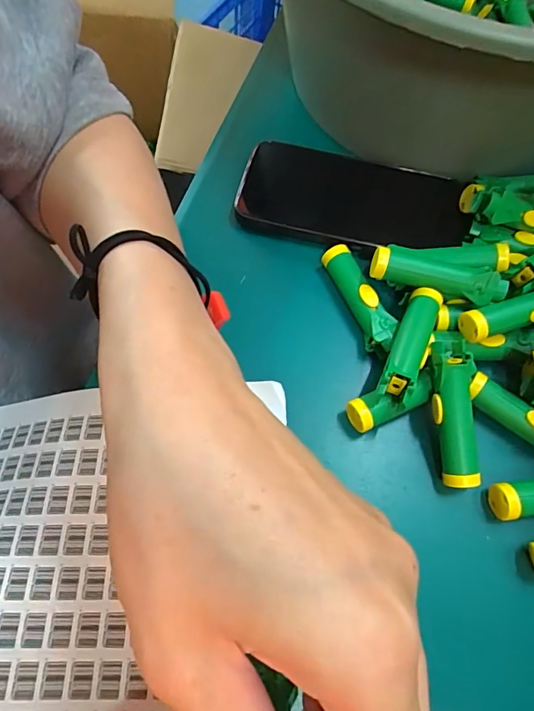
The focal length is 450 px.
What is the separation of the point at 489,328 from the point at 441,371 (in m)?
0.045

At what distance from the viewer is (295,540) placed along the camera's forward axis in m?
0.100

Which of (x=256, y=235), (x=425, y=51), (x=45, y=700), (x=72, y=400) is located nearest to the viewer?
(x=45, y=700)

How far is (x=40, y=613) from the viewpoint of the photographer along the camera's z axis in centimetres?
21.8

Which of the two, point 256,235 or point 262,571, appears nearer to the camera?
point 262,571

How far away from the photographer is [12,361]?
30.7 centimetres

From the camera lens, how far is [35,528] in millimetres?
236

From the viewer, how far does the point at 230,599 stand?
0.097 meters

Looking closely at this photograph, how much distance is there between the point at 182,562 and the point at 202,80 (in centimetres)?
82.8

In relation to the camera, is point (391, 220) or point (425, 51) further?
point (391, 220)

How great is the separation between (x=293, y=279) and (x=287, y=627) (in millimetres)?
260

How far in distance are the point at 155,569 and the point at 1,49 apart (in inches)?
9.04

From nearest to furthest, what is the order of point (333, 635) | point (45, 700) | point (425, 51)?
point (333, 635) < point (45, 700) < point (425, 51)

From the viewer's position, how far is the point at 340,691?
0.306 feet

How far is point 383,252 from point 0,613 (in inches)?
11.09

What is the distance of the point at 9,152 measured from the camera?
0.649ft

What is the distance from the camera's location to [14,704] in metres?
0.203

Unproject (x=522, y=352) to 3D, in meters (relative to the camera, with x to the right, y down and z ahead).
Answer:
(0.159, -0.002, 0.278)

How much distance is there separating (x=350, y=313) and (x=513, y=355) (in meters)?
0.104

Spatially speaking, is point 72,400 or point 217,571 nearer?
point 217,571

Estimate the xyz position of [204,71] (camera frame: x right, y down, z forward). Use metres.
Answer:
(-0.105, -0.474, 0.746)

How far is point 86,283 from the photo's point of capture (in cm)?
16.1

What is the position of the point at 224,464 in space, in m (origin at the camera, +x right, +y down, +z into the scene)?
(-0.010, 0.026, 0.106)
